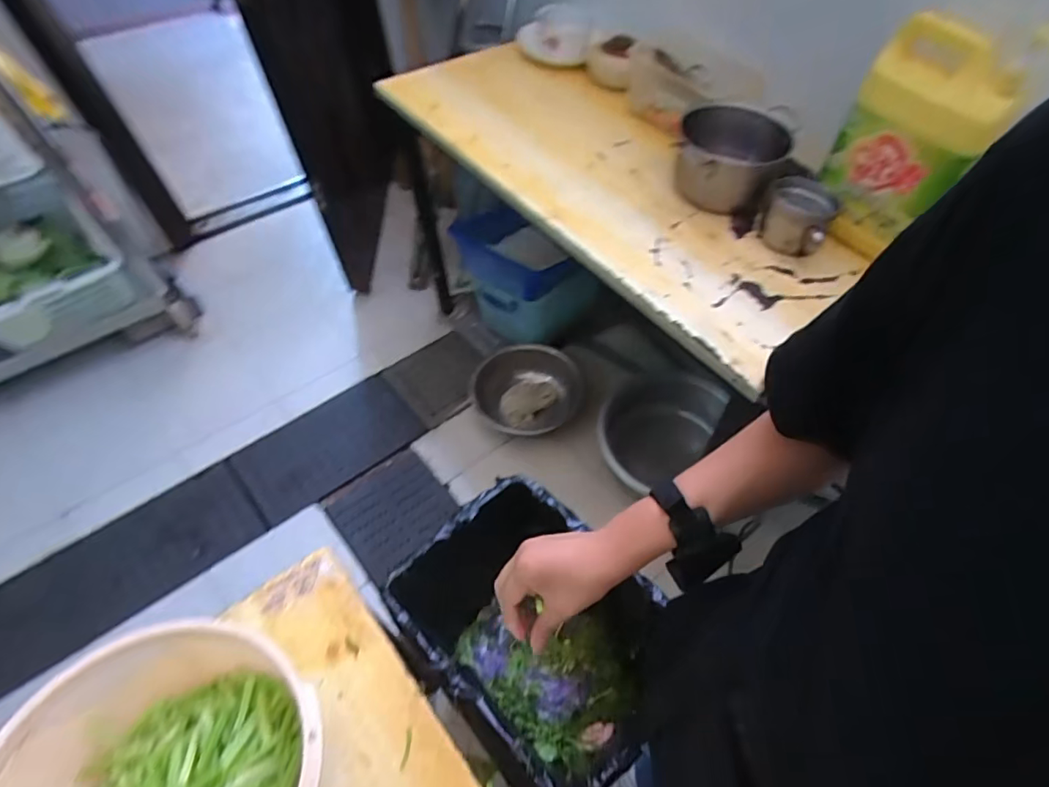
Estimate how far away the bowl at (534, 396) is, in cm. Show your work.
Opposite edges: (469, 390), (583, 390)
Actual size ≈ 36.1 cm
Size in the image = 583 - 469 = 114 px
Focal length ≈ 540 px
Distance from the camera = focal length · actual size / size in the image = 540 · 36.1 / 114 = 171.0 cm
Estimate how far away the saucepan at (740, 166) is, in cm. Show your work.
Opposite edges: (676, 157), (789, 157)
Actual size ≈ 23.5 cm
Size in the image = 789 - 676 = 113 px
Distance from the camera = focal length · actual size / size in the image = 540 · 23.5 / 113 = 112.3 cm
